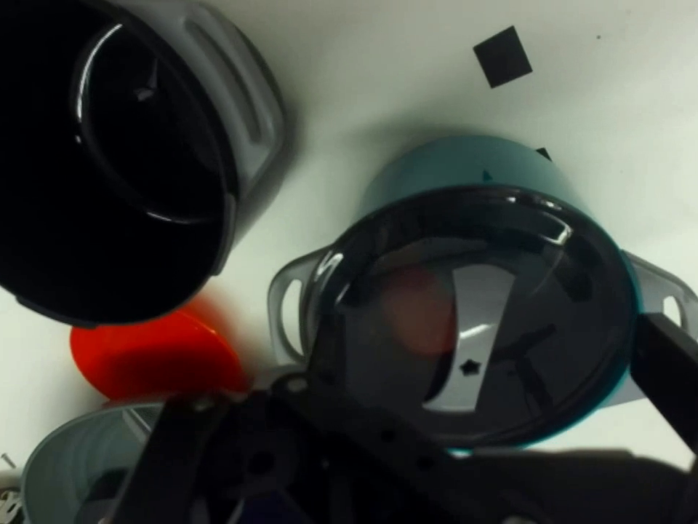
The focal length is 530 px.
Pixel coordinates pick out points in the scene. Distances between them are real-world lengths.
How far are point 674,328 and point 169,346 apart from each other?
0.245 metres

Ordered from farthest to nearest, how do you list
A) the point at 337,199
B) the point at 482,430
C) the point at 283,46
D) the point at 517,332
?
the point at 337,199
the point at 283,46
the point at 482,430
the point at 517,332

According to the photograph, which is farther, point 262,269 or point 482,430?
point 262,269

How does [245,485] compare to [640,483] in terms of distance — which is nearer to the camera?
[640,483]

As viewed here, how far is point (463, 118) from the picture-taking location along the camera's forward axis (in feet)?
0.742

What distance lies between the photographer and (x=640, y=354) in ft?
0.489

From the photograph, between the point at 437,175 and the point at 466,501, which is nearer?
the point at 466,501

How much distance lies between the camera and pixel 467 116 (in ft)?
0.740

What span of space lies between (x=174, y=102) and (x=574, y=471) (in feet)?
0.707

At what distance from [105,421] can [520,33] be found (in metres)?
0.290

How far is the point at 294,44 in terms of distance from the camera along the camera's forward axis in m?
0.223

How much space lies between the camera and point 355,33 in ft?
0.715

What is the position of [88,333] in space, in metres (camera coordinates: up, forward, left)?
(-0.039, 0.297, 0.140)

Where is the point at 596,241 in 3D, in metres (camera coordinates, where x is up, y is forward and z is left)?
(0.006, 0.151, -0.072)

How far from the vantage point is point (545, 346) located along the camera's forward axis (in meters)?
0.172

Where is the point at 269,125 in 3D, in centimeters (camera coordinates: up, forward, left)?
(4.2, 16.5, 2.4)

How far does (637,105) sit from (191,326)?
0.236 m

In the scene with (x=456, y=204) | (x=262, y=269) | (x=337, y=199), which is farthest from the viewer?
(x=262, y=269)

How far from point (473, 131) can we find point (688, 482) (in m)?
0.177

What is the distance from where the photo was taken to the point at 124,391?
0.318 meters

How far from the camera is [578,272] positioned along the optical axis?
0.157 meters

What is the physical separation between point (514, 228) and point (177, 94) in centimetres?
16.2

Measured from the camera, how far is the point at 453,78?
0.219 meters
